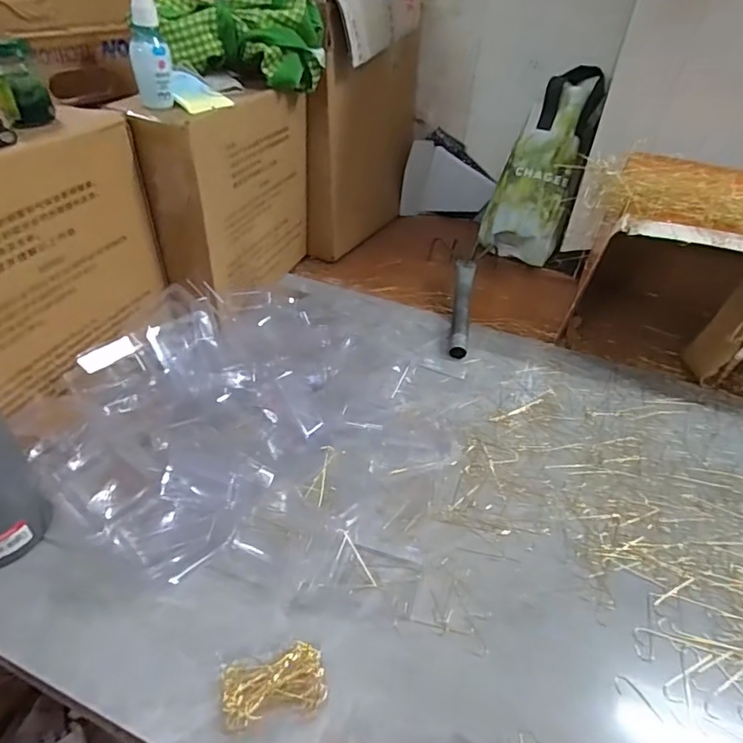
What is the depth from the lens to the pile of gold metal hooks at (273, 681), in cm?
37.0
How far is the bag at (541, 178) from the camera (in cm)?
88.3
